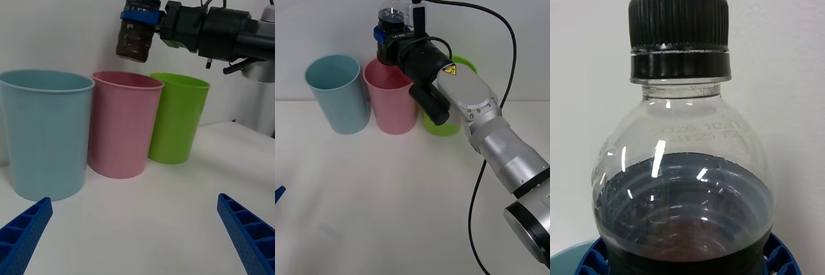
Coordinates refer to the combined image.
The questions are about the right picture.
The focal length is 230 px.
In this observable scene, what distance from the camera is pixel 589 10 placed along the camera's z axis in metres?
0.236

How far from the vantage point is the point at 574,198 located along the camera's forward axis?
0.351m

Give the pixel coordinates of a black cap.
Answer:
(678,28)

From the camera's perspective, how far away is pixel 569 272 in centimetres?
30.3

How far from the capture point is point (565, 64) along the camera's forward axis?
0.869 feet

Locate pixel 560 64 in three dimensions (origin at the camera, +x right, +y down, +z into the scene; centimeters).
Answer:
(-14.9, -8.6, 26.7)

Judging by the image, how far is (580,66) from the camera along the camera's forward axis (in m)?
0.260

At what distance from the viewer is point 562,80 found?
27.3cm

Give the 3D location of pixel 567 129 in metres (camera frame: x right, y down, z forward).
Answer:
(-0.160, -0.010, 0.297)

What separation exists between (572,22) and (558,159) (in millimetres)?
192

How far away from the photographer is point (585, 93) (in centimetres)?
26.9

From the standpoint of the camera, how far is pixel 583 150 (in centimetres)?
30.1
